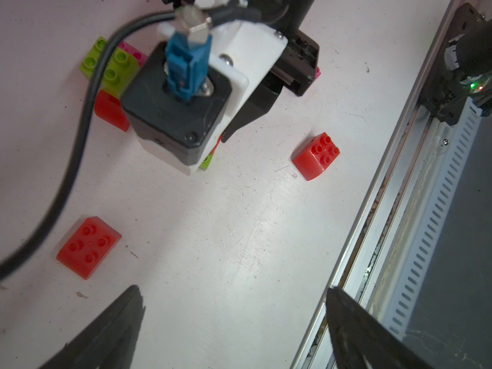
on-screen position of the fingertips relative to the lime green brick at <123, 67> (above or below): Below.
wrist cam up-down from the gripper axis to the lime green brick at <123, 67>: 9 cm up.
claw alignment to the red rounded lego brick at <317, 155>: 10 cm to the right, 0 cm up.
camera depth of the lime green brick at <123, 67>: 17 cm.
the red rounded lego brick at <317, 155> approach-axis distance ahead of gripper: 17 cm.
